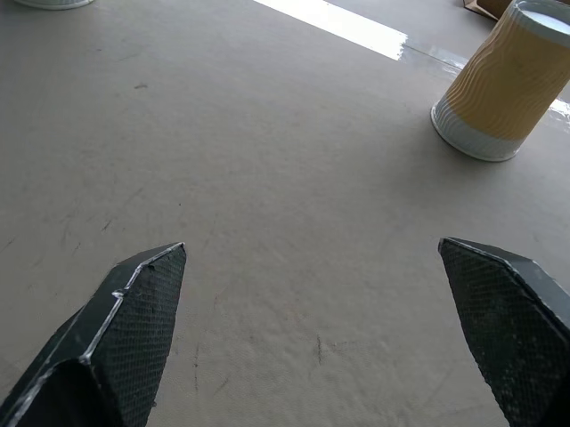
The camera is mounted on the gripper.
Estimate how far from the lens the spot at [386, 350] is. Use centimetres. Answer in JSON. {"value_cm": 15.0}
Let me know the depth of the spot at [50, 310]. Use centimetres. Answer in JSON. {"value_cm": 14.0}
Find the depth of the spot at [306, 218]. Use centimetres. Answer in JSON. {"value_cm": 18.8}
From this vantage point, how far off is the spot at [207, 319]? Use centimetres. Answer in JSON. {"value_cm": 14.7}
